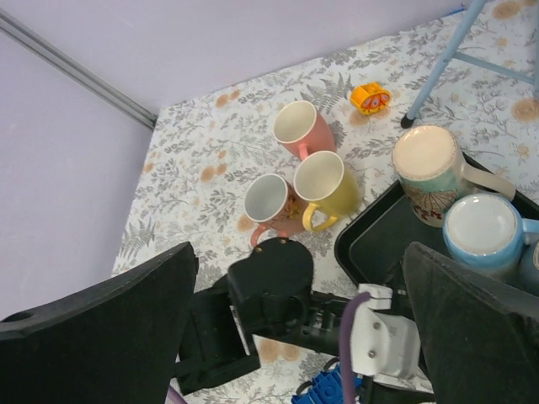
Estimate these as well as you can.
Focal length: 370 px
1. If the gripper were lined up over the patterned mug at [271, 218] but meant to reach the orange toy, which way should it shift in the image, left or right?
right
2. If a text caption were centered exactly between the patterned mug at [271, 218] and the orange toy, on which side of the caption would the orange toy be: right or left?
right
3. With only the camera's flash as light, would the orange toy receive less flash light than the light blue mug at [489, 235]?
yes
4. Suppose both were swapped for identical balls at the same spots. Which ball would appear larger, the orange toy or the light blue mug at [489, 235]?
the light blue mug
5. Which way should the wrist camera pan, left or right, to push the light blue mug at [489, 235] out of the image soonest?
left
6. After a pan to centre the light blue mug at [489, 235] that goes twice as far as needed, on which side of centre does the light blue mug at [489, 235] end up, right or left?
left
